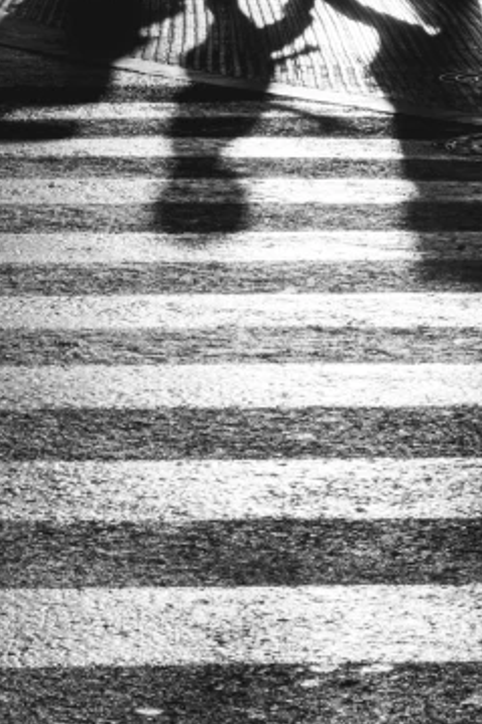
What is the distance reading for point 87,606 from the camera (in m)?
4.41

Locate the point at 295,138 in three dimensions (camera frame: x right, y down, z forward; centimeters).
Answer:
(18, -76, 875)

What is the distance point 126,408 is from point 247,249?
5.17ft

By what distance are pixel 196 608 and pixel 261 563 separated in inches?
10.0

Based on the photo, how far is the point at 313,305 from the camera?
6.47m

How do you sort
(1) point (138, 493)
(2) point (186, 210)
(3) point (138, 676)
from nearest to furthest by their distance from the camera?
1. (3) point (138, 676)
2. (1) point (138, 493)
3. (2) point (186, 210)

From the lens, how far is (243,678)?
4.09 metres

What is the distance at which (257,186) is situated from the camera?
26.0 ft

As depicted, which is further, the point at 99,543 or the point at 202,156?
the point at 202,156

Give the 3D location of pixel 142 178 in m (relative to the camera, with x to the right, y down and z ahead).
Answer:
(-0.31, -0.57, 8.08)

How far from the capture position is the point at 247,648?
4.21m

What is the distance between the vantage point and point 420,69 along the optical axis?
10147 millimetres

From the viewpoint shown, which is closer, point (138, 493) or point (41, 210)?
point (138, 493)

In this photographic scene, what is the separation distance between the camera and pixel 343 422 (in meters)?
5.49

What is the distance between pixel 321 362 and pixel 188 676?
194cm

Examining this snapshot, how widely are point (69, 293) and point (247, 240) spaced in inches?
29.3

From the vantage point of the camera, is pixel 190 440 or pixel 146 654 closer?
pixel 146 654

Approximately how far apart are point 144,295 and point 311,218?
3.37 ft

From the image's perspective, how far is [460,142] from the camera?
8.69m

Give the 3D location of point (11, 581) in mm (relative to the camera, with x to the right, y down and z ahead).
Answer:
(-401, 384, 4533)

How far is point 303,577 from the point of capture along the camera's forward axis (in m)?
4.54

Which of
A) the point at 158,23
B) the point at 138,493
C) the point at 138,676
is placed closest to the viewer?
the point at 138,676

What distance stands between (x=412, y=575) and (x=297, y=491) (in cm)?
53
